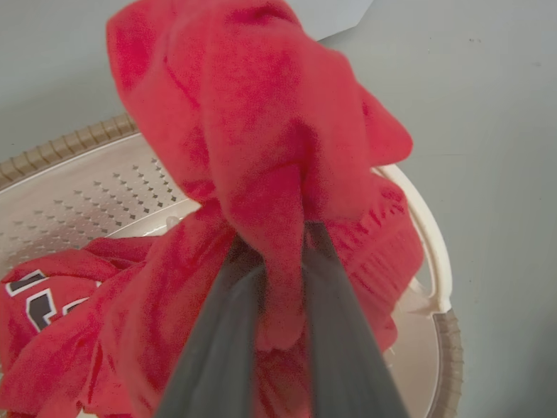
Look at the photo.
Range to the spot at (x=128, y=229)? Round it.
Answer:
Approximately 31cm.
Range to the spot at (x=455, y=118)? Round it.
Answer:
Approximately 39cm.
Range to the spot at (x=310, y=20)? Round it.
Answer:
Approximately 30cm.
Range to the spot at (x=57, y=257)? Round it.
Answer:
Approximately 24cm.
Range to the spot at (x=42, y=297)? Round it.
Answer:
Approximately 22cm.
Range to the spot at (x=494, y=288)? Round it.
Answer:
Approximately 37cm.
